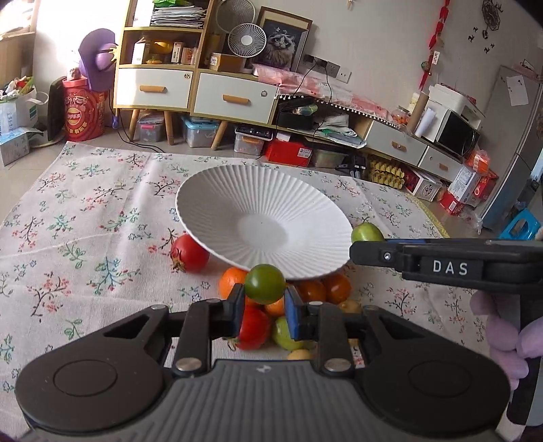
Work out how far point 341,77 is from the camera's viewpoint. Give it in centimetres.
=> 125.2cm
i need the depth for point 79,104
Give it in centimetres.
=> 88.5cm
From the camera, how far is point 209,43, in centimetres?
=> 93.8cm
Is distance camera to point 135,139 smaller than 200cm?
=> Yes
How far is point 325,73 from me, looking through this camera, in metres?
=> 1.187m
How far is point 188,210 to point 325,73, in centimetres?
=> 133.9cm
